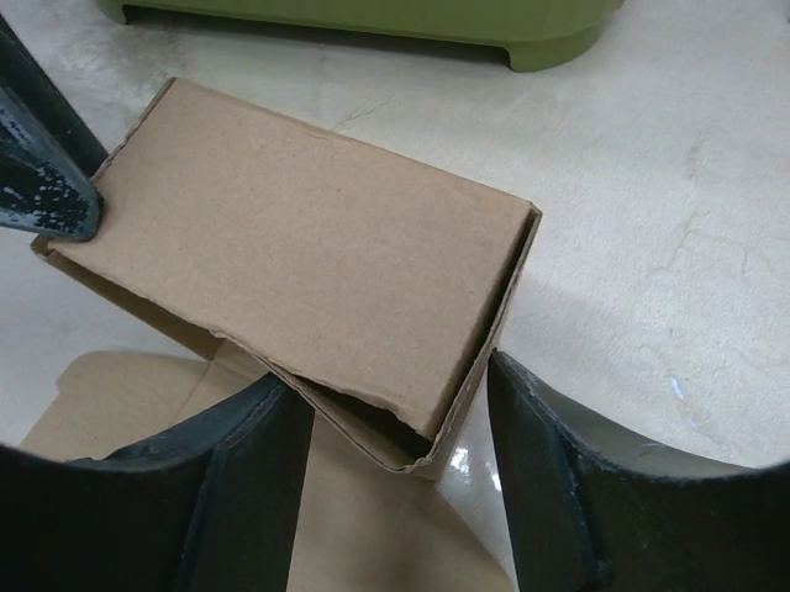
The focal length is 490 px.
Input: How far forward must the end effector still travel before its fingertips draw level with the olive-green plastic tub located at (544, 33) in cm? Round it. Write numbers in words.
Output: seventeen centimetres
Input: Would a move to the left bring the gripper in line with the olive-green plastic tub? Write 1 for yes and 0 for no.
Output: 0
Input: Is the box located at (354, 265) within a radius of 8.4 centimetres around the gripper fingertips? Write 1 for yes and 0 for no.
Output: 1
